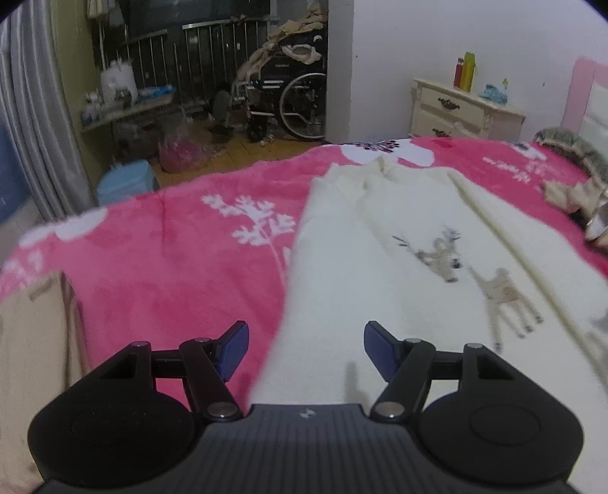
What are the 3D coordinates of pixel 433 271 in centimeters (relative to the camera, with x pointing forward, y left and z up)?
(27.2, -12.7, -0.9)

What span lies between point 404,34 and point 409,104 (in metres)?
0.440

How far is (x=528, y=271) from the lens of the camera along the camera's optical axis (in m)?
0.272

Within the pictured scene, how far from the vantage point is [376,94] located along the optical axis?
131.9cm

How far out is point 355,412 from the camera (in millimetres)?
59

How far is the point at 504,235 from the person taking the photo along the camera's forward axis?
12.09 inches

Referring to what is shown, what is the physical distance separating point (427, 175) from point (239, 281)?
12.61 inches

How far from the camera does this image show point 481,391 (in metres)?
0.061

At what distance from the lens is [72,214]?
927 millimetres

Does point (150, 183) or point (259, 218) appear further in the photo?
point (150, 183)

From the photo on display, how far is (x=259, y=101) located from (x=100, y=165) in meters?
1.112

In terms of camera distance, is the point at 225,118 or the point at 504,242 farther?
the point at 225,118

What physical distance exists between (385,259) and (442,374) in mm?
190

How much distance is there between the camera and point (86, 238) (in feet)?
0.958

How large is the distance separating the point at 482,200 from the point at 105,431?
1.458ft

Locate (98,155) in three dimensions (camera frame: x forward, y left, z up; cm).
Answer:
(128.1, 128.6, 64.9)

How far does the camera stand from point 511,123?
1.033 m

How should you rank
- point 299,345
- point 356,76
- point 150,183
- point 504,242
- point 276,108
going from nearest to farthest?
point 299,345 < point 504,242 < point 150,183 < point 356,76 < point 276,108

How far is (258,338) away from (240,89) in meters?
1.841

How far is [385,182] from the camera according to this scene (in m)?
0.385

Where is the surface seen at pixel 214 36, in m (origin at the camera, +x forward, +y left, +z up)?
(1.979, 0.929, 2.195)

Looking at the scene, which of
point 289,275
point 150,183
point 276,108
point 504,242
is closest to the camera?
point 289,275

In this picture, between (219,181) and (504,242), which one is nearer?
(504,242)
